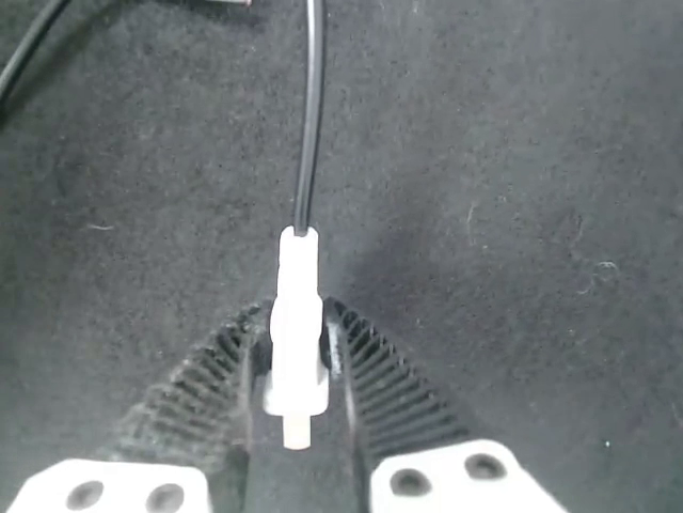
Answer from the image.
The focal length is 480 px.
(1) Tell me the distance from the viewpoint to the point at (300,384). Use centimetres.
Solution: 11.7 cm from the camera.
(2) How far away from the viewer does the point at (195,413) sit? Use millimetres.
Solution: I'd say 88 mm.
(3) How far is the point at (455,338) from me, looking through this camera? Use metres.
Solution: Its depth is about 0.155 m.
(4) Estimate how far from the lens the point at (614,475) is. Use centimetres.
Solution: It's about 16.2 cm away.
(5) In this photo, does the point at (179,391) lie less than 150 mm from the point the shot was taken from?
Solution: yep
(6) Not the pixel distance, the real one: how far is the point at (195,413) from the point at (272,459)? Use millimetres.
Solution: Looks like 82 mm.
